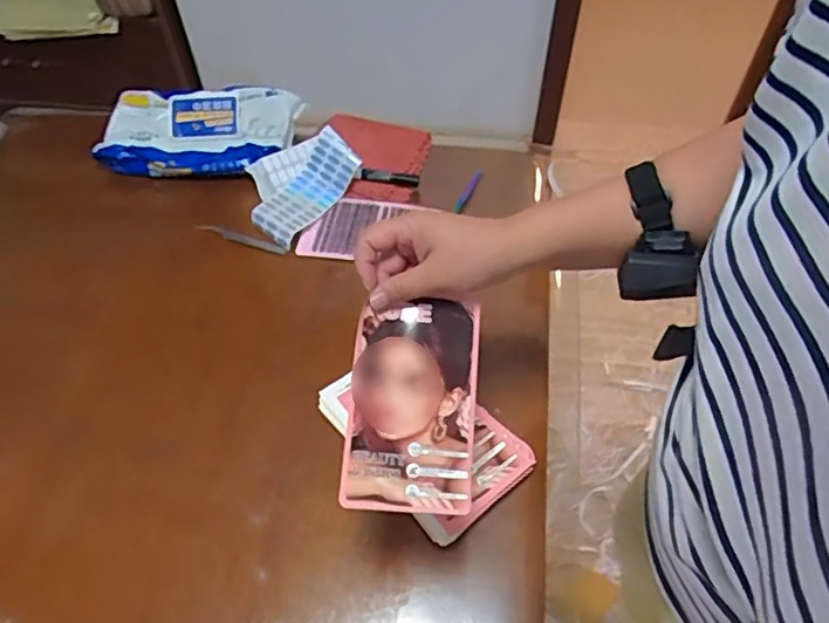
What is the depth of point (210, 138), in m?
0.88
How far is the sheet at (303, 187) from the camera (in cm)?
85.9
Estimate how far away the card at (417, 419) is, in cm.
51.6
